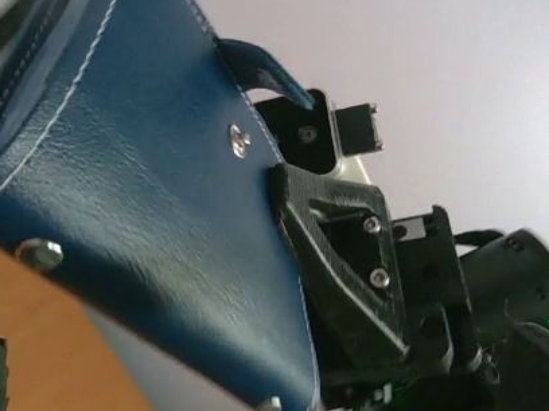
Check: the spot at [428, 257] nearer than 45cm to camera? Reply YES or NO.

YES

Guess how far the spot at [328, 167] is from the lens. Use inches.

Approximately 9.2in.

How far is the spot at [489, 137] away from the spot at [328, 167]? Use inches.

It comes to 19.2in.

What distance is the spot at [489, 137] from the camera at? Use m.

It's about 0.655m away.

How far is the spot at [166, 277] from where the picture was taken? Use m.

0.089m.

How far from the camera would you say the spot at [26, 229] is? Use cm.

It's about 7.0cm away.

